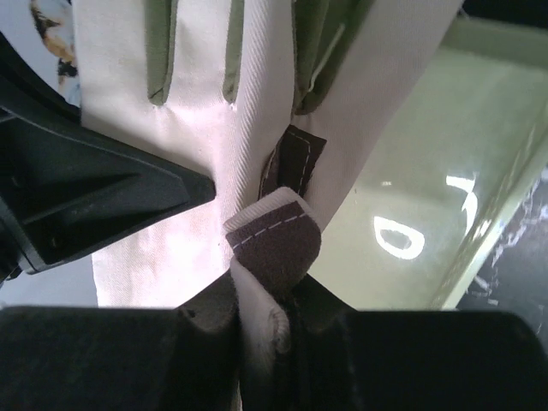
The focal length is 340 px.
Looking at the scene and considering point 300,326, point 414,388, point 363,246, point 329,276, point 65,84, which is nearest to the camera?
point 414,388

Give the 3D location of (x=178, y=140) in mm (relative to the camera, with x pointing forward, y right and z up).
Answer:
(152, -44, 31)

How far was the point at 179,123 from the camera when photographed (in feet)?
0.49

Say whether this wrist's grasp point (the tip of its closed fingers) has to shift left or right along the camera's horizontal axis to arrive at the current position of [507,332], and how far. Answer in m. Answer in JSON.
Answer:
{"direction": "right", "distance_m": 0.025}

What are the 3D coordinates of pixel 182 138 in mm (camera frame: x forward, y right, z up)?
(151, -41, 32)

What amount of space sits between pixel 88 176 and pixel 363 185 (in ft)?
0.60

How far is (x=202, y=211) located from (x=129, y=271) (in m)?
0.06

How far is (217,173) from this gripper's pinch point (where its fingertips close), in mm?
44

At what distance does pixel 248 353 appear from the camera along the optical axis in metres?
0.07

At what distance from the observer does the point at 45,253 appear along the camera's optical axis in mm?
143

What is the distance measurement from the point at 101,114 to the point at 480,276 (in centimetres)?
25.7

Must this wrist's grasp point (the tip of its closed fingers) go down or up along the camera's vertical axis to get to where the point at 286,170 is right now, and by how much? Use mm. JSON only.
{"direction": "up", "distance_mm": 33}

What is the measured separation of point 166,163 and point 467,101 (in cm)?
17.6

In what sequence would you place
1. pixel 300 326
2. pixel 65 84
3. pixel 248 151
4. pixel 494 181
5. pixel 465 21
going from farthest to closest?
pixel 65 84 > pixel 494 181 > pixel 465 21 > pixel 248 151 > pixel 300 326

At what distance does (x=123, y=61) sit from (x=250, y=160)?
0.265 feet

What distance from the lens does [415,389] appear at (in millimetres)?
29

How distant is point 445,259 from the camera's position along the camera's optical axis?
0.804 feet

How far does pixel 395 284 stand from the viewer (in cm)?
26.9

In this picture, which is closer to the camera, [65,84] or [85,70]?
[85,70]

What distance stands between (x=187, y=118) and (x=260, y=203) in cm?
8.0

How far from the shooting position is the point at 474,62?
7.46 inches

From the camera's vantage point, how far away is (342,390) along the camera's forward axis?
0.04 metres

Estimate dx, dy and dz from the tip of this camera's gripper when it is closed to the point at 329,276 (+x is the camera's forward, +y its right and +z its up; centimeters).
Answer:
(15.0, 5.1, -4.1)

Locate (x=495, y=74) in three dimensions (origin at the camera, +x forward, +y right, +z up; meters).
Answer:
(0.186, 0.124, 0.076)

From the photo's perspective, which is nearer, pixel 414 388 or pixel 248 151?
pixel 414 388

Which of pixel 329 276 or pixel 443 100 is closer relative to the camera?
pixel 443 100

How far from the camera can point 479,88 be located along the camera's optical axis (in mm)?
192
